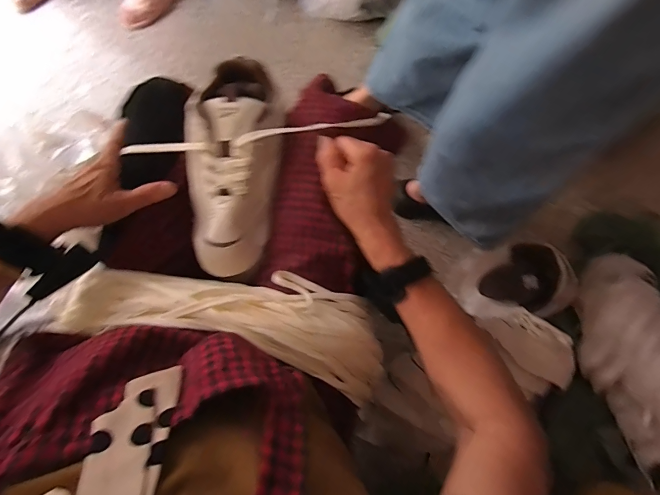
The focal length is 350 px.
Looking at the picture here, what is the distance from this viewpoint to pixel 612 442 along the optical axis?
0.648m

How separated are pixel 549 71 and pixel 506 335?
1.413 feet

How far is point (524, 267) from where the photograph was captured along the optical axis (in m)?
0.772

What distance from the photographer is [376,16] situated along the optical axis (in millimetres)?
1037

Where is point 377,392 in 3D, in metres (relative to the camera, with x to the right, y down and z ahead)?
(0.086, 0.267, 0.637)

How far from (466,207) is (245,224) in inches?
16.11

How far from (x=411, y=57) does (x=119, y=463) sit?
659 mm

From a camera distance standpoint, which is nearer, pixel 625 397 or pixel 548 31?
pixel 548 31

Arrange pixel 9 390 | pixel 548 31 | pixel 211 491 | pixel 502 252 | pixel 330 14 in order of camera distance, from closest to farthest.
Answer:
pixel 211 491
pixel 9 390
pixel 548 31
pixel 502 252
pixel 330 14

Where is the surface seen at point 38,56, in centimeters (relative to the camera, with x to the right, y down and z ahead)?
(-101.2, -66.4, 120.3)

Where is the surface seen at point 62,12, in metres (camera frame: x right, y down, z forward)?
(-0.902, -0.794, 1.170)

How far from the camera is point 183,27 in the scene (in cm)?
109.2

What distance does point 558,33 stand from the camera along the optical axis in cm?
31.7

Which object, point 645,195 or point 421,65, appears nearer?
point 421,65

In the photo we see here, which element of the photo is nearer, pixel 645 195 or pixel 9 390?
pixel 9 390

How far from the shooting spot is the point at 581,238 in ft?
2.991

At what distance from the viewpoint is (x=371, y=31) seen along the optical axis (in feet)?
3.463

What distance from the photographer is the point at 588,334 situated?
0.680m

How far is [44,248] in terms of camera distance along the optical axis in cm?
36.2

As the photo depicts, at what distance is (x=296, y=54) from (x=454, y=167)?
762 mm

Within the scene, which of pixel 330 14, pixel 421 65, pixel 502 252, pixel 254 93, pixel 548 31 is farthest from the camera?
pixel 330 14

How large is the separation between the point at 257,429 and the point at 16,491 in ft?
0.422

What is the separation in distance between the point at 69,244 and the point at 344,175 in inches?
12.38
